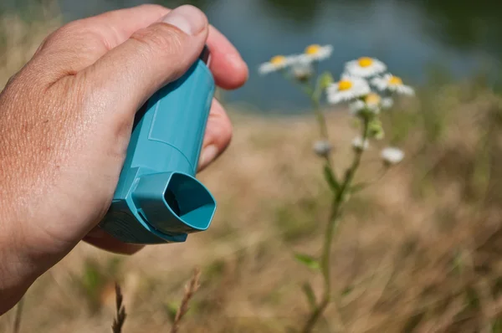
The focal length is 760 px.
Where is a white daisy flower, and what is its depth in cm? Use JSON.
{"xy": [365, 67], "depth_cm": 32.5}
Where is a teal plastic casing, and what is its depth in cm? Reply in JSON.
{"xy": [165, 166], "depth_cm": 24.9}
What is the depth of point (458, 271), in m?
0.365
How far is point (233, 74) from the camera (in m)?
0.340
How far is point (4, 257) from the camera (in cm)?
23.6
